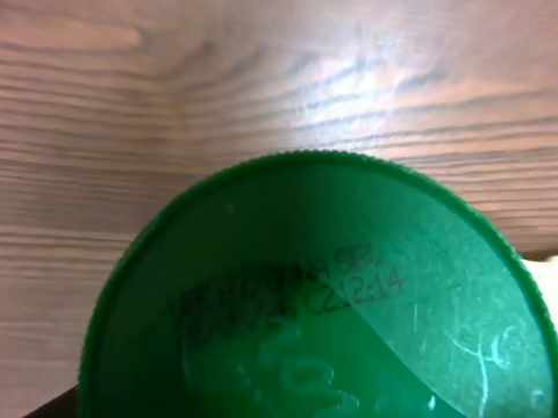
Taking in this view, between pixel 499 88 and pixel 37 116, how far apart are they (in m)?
0.28

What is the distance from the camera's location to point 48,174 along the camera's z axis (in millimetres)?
240

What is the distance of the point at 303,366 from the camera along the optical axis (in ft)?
0.20

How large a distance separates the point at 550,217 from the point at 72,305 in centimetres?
33.8

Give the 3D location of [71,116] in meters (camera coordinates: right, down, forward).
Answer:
(-0.120, -0.054, 0.232)

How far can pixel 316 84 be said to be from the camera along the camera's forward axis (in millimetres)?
231

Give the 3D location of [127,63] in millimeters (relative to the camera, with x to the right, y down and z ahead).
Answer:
(-87, -84, 226)

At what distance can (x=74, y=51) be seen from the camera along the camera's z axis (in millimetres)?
224

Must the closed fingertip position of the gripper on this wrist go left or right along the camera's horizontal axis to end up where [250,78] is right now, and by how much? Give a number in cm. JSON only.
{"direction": "left", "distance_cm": 2.5}

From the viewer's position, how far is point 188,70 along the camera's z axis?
0.747 feet

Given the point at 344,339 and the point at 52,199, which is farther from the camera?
the point at 52,199

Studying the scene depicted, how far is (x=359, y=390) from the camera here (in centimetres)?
6.1

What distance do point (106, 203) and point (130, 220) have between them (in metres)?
0.02

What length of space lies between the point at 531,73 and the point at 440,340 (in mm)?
248

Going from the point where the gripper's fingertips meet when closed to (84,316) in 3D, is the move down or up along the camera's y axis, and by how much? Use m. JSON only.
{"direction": "down", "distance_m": 0.038}

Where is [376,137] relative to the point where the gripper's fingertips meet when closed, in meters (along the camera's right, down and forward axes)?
(0.055, -0.080, 0.145)

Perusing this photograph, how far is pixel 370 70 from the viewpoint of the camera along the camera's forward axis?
230mm

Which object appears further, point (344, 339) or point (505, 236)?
point (505, 236)

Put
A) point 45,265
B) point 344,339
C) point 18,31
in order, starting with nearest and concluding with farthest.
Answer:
point 344,339, point 18,31, point 45,265

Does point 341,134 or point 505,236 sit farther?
point 505,236

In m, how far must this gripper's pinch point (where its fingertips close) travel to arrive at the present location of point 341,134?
0.17

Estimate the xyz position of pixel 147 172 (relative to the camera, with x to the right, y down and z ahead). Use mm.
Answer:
(-80, -23, 241)

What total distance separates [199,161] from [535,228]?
0.24 metres

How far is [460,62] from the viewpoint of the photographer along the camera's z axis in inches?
9.05

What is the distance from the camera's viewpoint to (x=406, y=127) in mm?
239

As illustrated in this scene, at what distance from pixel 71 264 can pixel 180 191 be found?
0.280ft

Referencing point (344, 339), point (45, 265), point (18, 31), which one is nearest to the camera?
point (344, 339)
